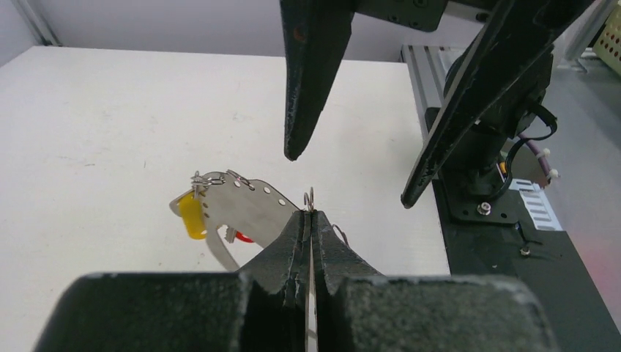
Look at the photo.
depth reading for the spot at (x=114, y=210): 34.1 centimetres
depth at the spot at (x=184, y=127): 43.1 centimetres
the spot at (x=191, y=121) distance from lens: 44.1 centimetres
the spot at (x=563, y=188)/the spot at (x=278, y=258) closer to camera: The spot at (x=278, y=258)
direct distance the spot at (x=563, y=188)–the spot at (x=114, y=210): 50.6 centimetres
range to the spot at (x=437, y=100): 47.0 centimetres
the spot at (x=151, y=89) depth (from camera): 49.0 centimetres
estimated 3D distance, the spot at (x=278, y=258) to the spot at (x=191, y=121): 40.1 centimetres
